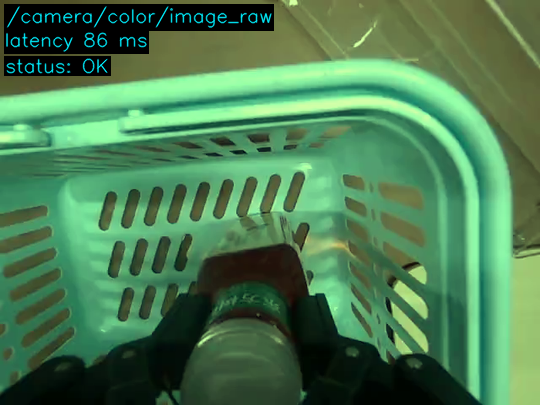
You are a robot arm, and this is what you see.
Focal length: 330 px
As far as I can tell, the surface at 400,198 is 0.18 m from the camera.
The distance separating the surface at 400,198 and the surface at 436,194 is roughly 0.04 m.
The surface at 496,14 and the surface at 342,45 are 0.13 m apart.
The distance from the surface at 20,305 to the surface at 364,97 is 0.29 m.
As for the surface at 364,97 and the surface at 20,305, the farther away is the surface at 20,305.
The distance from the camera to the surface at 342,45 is 0.28 m.
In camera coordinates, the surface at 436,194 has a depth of 0.14 m.
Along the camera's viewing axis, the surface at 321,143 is 0.25 m out.
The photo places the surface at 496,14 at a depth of 0.28 m.
